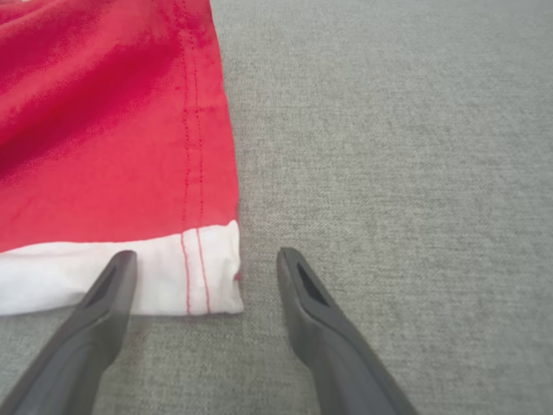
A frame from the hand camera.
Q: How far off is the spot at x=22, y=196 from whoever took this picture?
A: 12.8 cm
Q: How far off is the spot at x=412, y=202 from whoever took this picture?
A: 13.2 cm
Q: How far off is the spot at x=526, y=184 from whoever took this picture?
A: 13.9 cm
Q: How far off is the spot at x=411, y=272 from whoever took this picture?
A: 11.4 cm
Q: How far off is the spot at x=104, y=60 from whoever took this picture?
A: 14.8 cm
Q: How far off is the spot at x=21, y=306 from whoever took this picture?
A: 9.9 cm
